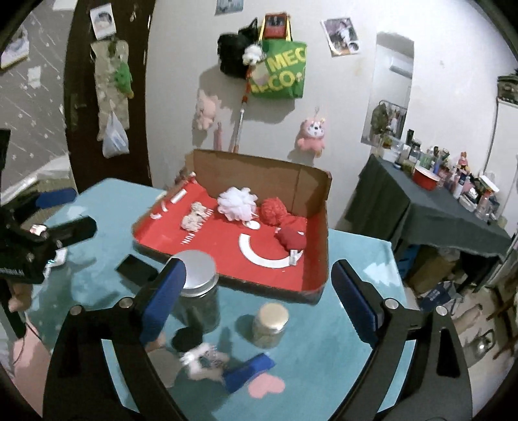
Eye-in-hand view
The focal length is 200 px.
Hey, how wide's the red plush located at x=288, y=237? Round it.
Approximately 0.04 m.

What's farther from the viewpoint: the smaller gold-lidded jar or the red plush located at x=288, y=237?
The red plush is more distant.

